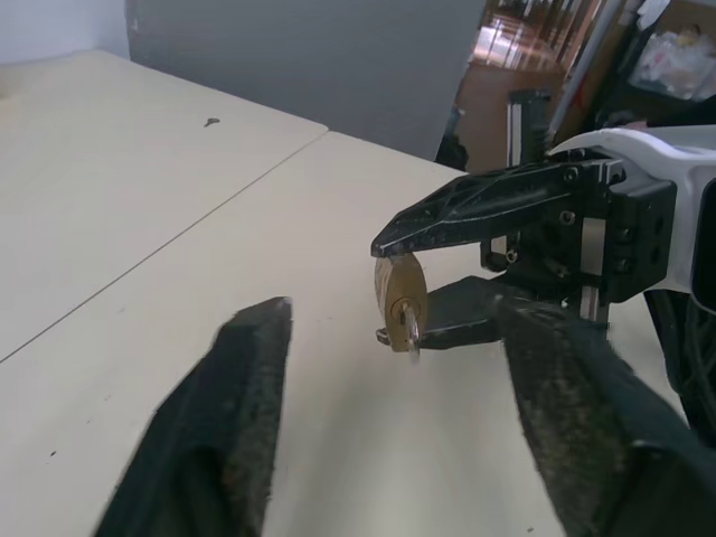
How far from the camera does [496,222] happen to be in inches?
4.97

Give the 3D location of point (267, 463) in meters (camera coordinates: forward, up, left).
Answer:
(0.074, -0.033, 0.015)

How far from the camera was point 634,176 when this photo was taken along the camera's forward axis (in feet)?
0.456

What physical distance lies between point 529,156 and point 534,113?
15 mm

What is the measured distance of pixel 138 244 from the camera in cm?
30.9

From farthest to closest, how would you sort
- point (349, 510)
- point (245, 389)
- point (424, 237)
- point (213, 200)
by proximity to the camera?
point (213, 200) → point (349, 510) → point (424, 237) → point (245, 389)

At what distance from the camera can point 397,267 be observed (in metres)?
0.117

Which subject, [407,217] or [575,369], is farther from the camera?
[407,217]

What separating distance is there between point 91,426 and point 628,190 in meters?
0.238

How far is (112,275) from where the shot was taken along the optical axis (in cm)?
28.0

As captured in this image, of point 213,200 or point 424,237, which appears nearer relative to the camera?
point 424,237

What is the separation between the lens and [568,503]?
0.071m

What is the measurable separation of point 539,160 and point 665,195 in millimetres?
40

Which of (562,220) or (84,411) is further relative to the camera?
(84,411)

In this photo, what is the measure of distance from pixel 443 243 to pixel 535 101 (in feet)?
0.233

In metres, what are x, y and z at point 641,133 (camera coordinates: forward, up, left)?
(0.147, 0.046, -0.095)

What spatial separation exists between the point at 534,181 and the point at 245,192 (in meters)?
0.307

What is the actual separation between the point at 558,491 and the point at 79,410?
0.216 meters

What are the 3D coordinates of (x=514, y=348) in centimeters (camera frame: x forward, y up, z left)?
(9.1, -1.6, -3.2)

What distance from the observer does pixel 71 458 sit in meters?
0.189

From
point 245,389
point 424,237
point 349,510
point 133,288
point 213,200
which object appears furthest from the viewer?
point 213,200

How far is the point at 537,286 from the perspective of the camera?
0.154m

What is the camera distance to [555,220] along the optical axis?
141 millimetres
